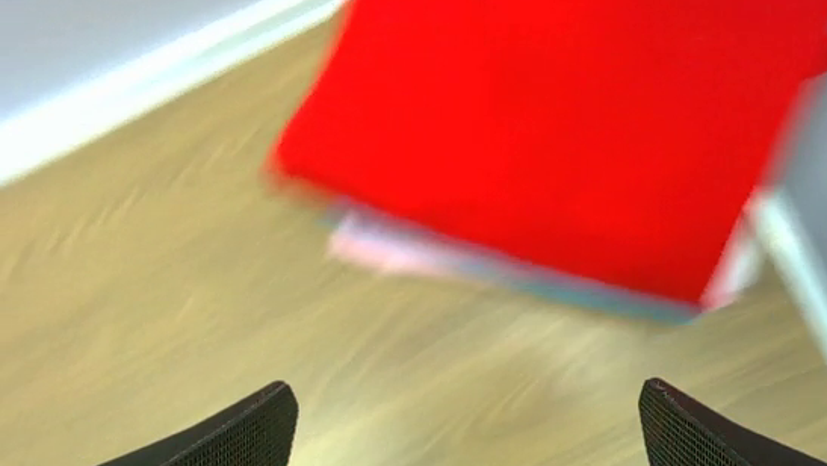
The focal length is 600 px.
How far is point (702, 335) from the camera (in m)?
0.368
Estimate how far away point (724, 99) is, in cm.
29.0
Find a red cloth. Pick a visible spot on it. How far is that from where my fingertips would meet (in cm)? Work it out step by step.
Where the fingertips would meet: pixel (463, 395), depth ≈ 14.9 cm
Red cloth: pixel (572, 112), depth ≈ 30.5 cm
Ahead = object depth - fingertip depth = 30.5 - 14.9 = 15.6 cm
Right of the fingertips ≈ 4.9 cm
Down from the fingertips ≈ -12.4 cm
Total distance = √(ahead² + right² + down²) = √(15.6² + 4.9² + (-12.4)²) = 20.5 cm
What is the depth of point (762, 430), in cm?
36.1
